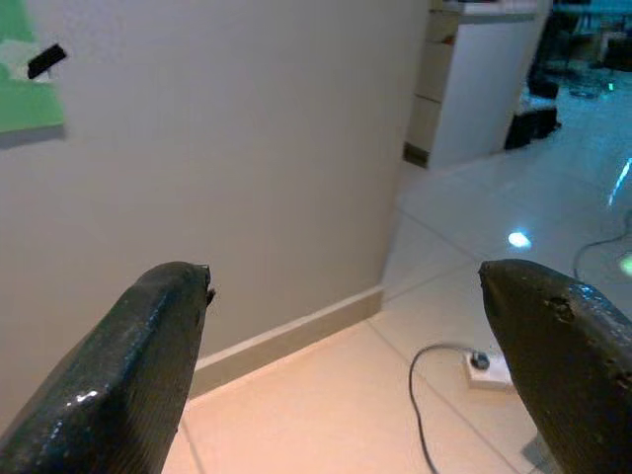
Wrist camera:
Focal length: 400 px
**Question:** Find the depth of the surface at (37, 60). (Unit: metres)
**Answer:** 0.467

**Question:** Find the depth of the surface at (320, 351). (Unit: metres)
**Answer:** 1.024

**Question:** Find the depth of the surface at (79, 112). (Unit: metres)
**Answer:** 0.516

